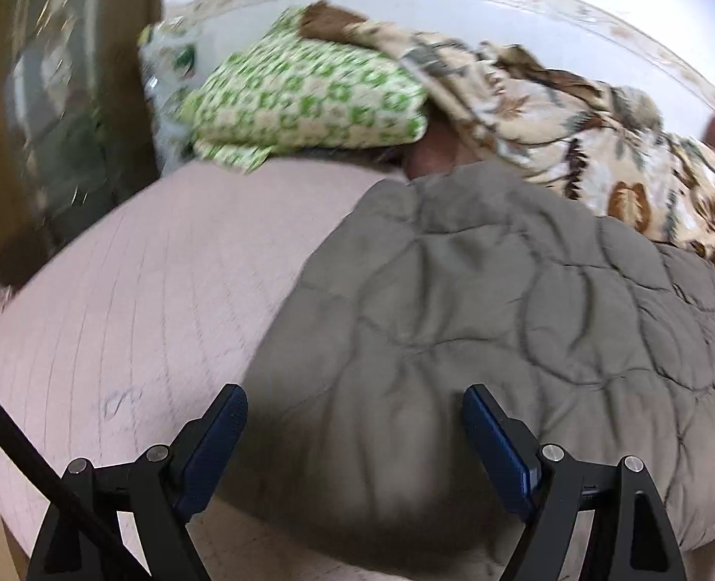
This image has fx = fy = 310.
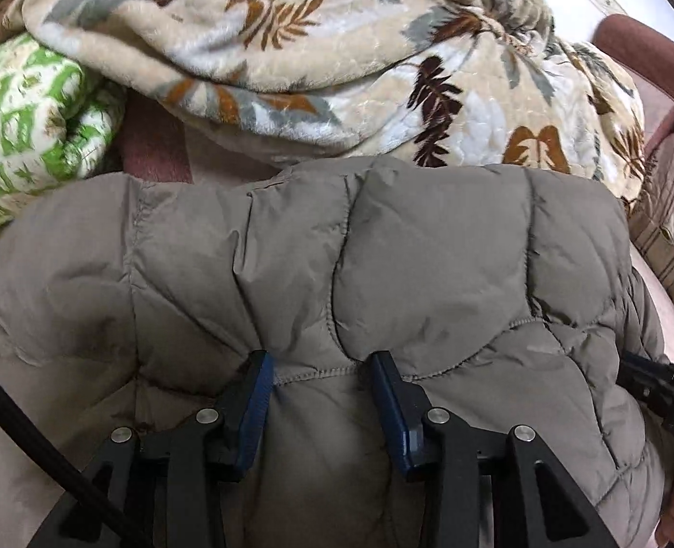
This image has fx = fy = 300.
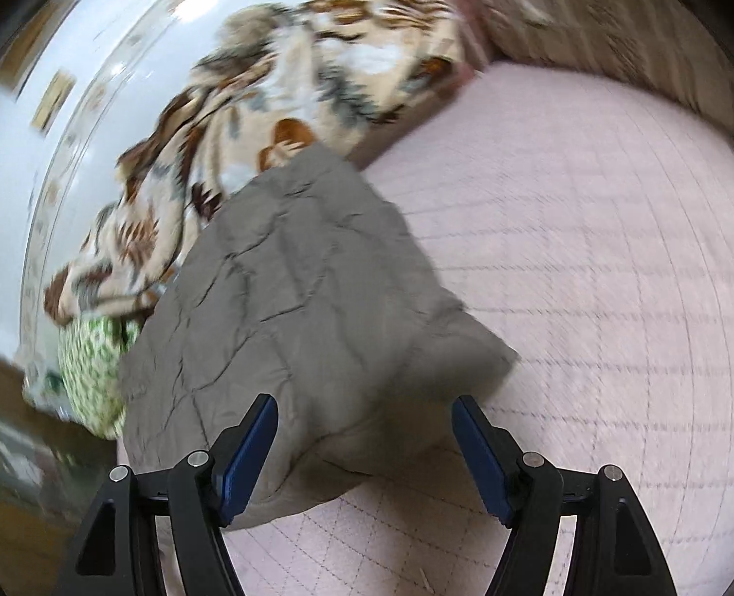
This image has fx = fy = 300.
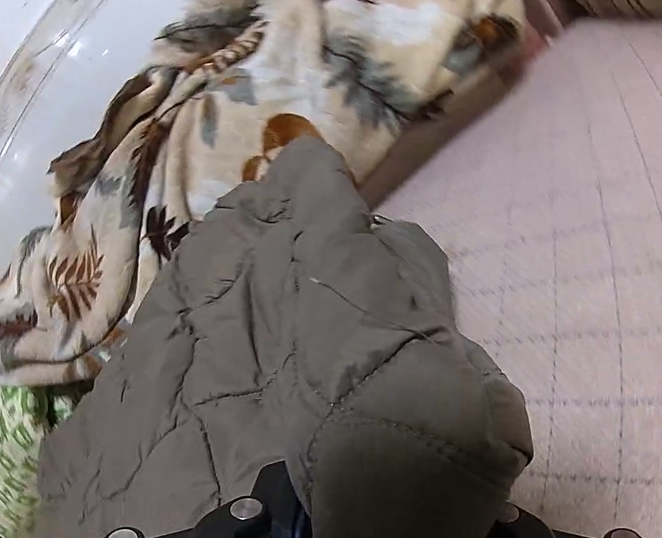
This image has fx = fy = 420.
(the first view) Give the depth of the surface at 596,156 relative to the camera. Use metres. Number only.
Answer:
0.443
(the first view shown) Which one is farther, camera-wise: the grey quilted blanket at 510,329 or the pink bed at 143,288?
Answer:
pink bed
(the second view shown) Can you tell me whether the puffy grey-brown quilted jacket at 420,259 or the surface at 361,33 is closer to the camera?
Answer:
puffy grey-brown quilted jacket at 420,259
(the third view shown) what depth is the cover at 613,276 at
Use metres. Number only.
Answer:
0.151
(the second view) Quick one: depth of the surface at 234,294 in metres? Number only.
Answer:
0.107
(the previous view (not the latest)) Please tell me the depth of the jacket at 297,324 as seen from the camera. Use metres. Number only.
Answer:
0.195
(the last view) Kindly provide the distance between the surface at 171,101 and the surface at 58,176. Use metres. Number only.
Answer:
0.262
